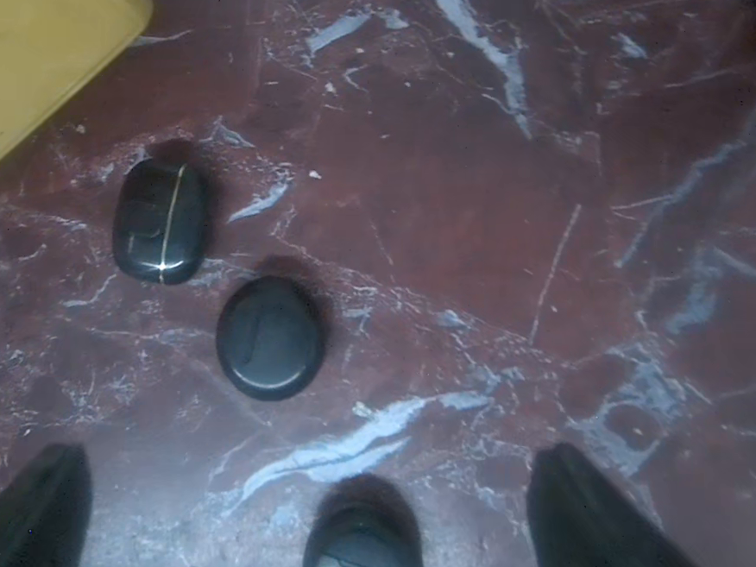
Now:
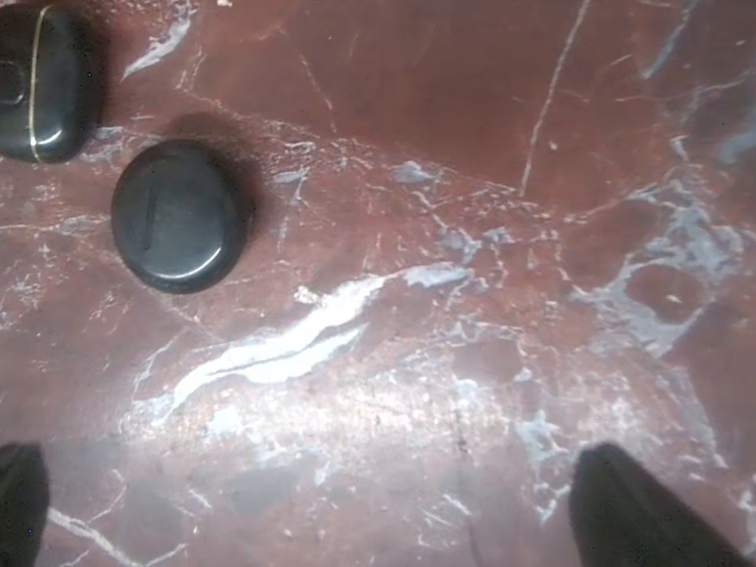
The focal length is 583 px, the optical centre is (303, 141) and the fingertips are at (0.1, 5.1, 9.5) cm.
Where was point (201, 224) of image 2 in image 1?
[292, 345]
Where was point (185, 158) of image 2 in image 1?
[281, 291]
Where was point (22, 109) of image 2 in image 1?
[159, 241]
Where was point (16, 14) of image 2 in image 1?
[158, 167]
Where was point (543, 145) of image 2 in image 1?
[546, 307]
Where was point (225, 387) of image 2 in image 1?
[289, 484]
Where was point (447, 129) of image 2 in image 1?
[477, 288]
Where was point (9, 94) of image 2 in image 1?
[151, 229]
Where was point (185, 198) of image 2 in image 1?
[282, 324]
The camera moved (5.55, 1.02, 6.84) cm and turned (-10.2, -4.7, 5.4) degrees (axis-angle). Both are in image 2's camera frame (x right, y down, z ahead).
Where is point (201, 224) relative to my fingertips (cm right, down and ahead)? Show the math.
Same point in image 1: (292, 345)
Lens distortion: small
With the camera's turn undone = (292, 345) rotated by (10.2, 4.7, -5.4) degrees = (353, 233)
Disparity in x = 353 - 201 = 152 px
Pixels from centre = 353 - 303 = 50 px
Depth = (focal length * move right - pixels from centre * move ahead) / disparity = (583 * 5.55 - 50 * 6.84) / 152 = (3235.65 - 342) / 152 = 2893.65 / 152 = 19.0 cm
Right of the camera: about -3.3 cm
Down from the camera: about 2.5 cm
Offset = (right, down, depth) - fingertips = (-3.3, 2.5, 19.0) - (0.1, 5.1, 9.5) = (-3.4, -2.6, 9.5) cm
Would closing now pinch that exact spot? no
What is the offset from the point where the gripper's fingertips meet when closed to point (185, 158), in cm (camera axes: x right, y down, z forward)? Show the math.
Same point in image 1: (281, 291)
Lens distortion: small
With the camera's turn undone = (281, 291) rotated by (10.2, 4.7, -5.4) degrees = (338, 183)
Disparity in x = 338 - 185 = 153 px
Pixels from centre = 338 - 303 = 35 px
Depth = (focal length * move right - pixels from centre * move ahead) / disparity = (583 * 5.55 - 35 * 6.84) / 153 = (3235.65 - 239.4) / 153 = 2996.25 / 153 = 19.6 cm
Right of the camera = (x - centre x) * depth / focal length = (185 - 303) * 19.6 / 583 = -4.0 cm
Down from the camera = (y - centre y) * depth / focal length = (158 - 141) * 19.6 / 583 = 0.6 cm
Offset = (right, down, depth) - fingertips = (-4.0, 0.6, 19.6) - (0.1, 5.1, 9.5) = (-4.1, -4.5, 10.1) cm
Would closing now pinch that exact spot? no
